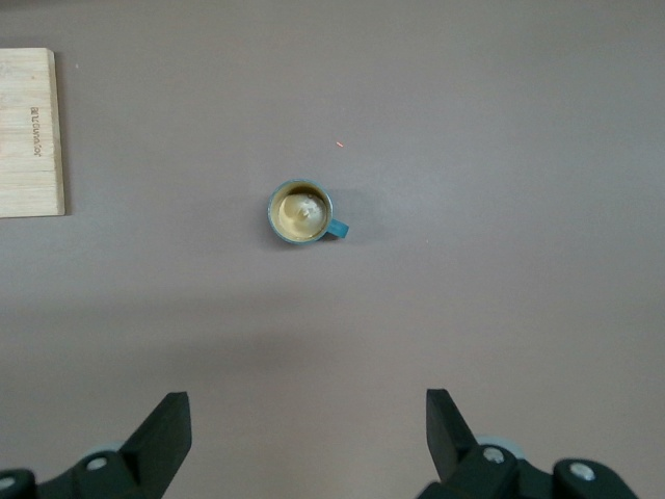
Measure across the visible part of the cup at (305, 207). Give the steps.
True size ≈ 9.1 cm
Edge pixels: (300, 179), (311, 241)
Size in pixels = √((311 - 300)² + (241 - 179)²) = 63 px
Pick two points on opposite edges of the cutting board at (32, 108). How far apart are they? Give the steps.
True size ≈ 23.9 cm
Edge pixels: (32, 48), (32, 215)
Size in pixels = 215 - 48 = 167 px
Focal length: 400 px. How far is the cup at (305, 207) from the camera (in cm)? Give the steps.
Depth = focal length · true size / size in pixels = 400 · 9.1 / 63 = 57.8 cm
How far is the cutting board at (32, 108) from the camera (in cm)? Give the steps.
Depth = focal length · true size / size in pixels = 400 · 23.9 / 167 = 57.2 cm
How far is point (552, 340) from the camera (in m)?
0.612
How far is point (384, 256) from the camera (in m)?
0.605
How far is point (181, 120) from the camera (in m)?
0.594
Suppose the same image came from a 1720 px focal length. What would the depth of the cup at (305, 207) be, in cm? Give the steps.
Depth = focal length · true size / size in pixels = 1720 · 9.1 / 63 = 248.4 cm
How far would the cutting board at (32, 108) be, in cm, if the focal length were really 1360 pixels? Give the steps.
Depth = focal length · true size / size in pixels = 1360 · 23.9 / 167 = 194.6 cm
